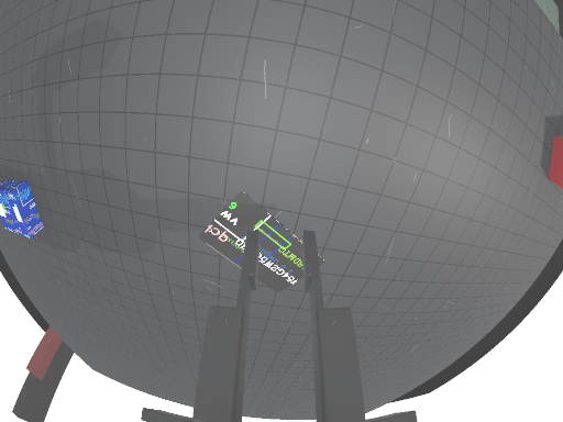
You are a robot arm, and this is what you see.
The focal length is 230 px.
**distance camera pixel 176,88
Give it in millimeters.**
Estimated at 114 millimeters.

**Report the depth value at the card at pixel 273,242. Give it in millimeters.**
I'd estimate 167 millimeters.

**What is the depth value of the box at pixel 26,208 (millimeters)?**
The box at pixel 26,208 sits about 141 millimeters away.

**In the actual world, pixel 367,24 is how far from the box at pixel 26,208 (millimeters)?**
It's about 350 millimeters.

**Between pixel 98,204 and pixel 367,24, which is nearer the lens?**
Pixel 367,24 is closer to the camera.

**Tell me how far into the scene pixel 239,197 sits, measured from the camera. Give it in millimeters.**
Approximately 149 millimeters.

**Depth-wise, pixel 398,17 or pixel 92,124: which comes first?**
pixel 398,17

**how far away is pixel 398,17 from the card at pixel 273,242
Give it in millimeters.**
175 millimeters or so.

